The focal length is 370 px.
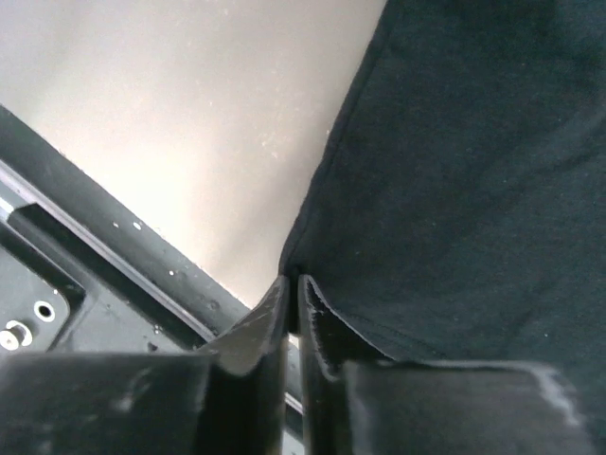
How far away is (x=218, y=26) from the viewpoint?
0.409ft

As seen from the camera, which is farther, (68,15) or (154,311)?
(154,311)

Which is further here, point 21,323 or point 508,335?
point 21,323

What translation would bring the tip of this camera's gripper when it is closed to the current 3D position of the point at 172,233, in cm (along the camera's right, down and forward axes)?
(-5.1, -1.9, 0.6)

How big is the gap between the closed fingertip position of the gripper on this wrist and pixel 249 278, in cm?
1.9

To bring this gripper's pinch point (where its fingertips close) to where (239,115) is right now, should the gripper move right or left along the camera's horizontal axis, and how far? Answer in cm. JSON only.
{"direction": "left", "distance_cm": 1.9}

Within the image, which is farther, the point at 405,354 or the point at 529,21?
the point at 405,354

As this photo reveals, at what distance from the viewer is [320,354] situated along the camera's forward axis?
0.073 metres

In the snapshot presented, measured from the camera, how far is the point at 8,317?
172 mm

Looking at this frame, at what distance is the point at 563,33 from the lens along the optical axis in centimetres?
11.0

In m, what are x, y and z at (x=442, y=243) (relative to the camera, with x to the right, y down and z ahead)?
(0.051, 0.005, 0.135)

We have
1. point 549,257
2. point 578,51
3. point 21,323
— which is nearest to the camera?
point 578,51

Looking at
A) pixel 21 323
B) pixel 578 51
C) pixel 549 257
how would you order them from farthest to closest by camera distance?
1. pixel 21 323
2. pixel 549 257
3. pixel 578 51

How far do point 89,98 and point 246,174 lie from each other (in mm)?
68

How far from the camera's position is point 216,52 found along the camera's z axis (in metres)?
0.128

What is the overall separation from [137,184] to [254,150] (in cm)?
5.2

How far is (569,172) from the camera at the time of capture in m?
0.122

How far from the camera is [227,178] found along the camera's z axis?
14.3 cm

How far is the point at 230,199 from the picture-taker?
0.145 meters

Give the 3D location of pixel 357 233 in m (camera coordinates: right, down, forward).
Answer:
(0.020, 0.001, 0.139)

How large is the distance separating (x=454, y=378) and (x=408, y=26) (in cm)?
11.7

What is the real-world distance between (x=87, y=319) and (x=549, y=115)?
20.8cm

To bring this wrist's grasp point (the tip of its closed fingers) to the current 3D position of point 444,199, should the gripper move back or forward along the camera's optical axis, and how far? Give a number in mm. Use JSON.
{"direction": "back", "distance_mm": 18}

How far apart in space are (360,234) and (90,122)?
114mm

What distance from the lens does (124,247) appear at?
18.0 centimetres

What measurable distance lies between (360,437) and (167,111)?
136mm

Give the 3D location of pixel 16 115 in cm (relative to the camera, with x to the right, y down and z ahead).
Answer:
(-11.7, -4.7, 15.0)
